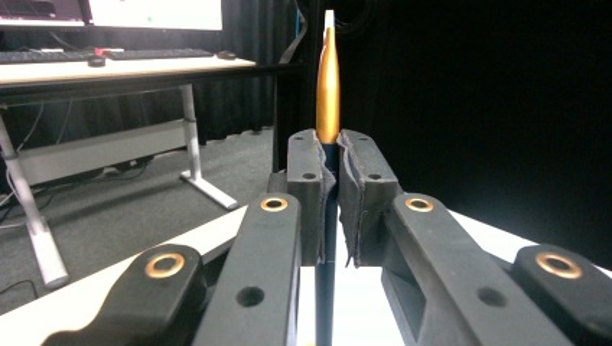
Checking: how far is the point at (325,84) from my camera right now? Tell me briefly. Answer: In this image, the depth of the point at (325,84) is roughly 10.5 cm.
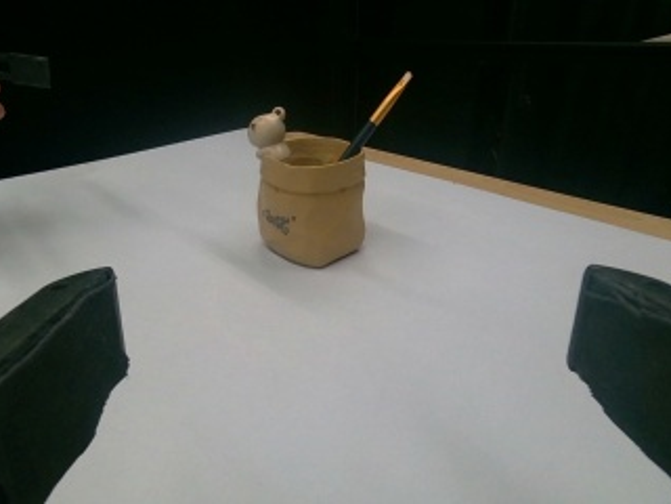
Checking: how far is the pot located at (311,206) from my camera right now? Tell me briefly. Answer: In this image, the depth of the pot located at (311,206) is roughly 30.9 cm.
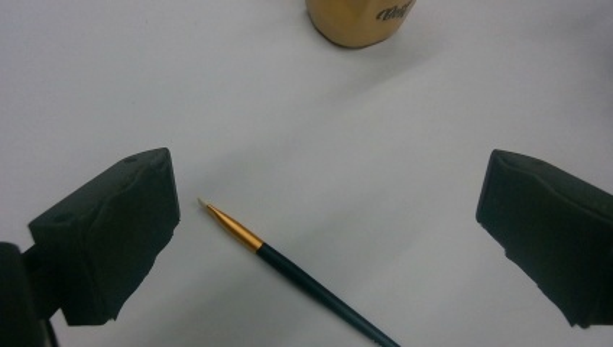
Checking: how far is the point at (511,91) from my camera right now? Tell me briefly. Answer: In this image, the depth of the point at (511,91) is roughly 25.9 cm.
